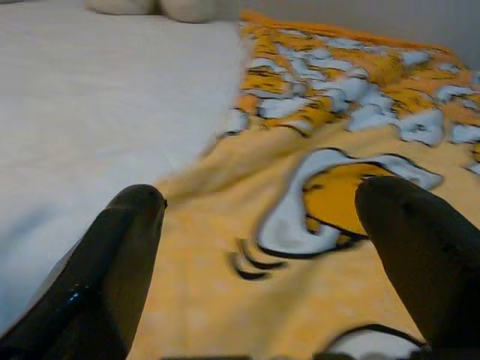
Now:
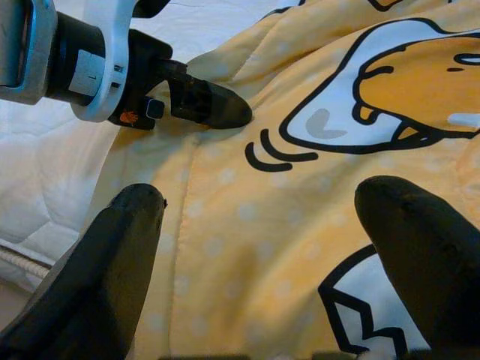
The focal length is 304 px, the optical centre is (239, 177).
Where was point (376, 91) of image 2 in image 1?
[318, 205]
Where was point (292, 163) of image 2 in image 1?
[269, 272]
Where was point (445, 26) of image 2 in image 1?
[350, 153]
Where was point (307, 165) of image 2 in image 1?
[280, 272]
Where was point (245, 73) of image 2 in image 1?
[216, 189]
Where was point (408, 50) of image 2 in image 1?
[331, 172]
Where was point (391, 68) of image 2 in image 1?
[322, 186]
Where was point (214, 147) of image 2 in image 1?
[202, 259]
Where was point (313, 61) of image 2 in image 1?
[267, 180]
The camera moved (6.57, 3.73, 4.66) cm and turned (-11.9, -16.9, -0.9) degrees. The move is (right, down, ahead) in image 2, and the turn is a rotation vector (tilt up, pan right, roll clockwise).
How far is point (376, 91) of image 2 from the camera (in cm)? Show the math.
Same point in image 1: (318, 205)
Lens distortion: small
Without the rotation = (318, 205) rotated by (11.9, 16.9, 0.9) degrees = (426, 143)
Disparity in y = 143 - 91 = 52 px
Pixels from centre = 143 - 177 = -34 px
Depth = (focal length · move down - pixels from centre · move ahead) / disparity = (304 · 3.73 - (-34) · 4.66) / 52 = (1133.92 - (-158.44)) / 52 = 1292.36 / 52 = 24.9 cm
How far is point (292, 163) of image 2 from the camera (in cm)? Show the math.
Same point in image 1: (269, 272)
Lens distortion: small
Without the rotation = (269, 272) rotated by (11.9, 16.9, 0.9) degrees = (361, 211)
Disparity in x = 361 - 292 = 69 px
Pixels from centre = 361 - 239 = 122 px
Depth = (focal length · move right - pixels from centre · move ahead) / disparity = (304 · 6.57 - 122 · 4.66) / 69 = (1997.28 - 568.52) / 69 = 1428.76 / 69 = 20.7 cm
